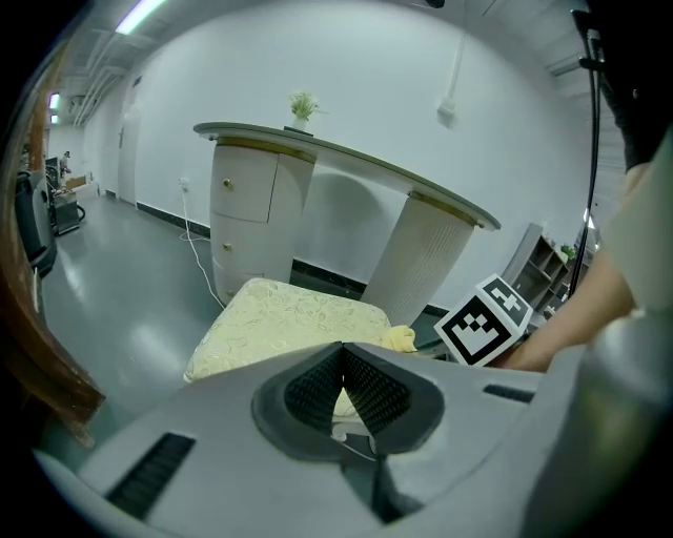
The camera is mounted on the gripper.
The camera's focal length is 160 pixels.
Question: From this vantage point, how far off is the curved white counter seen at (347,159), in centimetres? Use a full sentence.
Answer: The camera sees the curved white counter seen at (347,159) at a depth of 37.3 cm.

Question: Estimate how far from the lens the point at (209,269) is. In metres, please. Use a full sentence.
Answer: Relative to the camera, the point at (209,269) sits at a depth of 0.832 m.

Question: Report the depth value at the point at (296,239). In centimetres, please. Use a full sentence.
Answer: The camera is separated from the point at (296,239) by 69.8 cm.

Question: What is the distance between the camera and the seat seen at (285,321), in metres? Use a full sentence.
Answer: In camera coordinates, the seat seen at (285,321) has a depth of 0.257 m.

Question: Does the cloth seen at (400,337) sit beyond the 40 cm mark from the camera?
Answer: no

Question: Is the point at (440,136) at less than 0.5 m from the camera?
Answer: no

